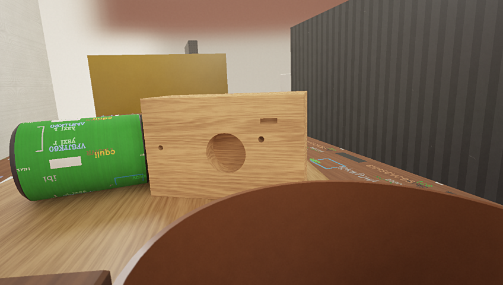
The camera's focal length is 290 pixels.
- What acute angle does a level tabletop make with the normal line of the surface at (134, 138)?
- 27°.
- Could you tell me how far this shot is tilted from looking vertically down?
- 78°.
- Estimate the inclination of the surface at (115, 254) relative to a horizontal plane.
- 0°.
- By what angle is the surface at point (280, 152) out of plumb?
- 0°.
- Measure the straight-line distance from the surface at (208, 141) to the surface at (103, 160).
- 4 in.
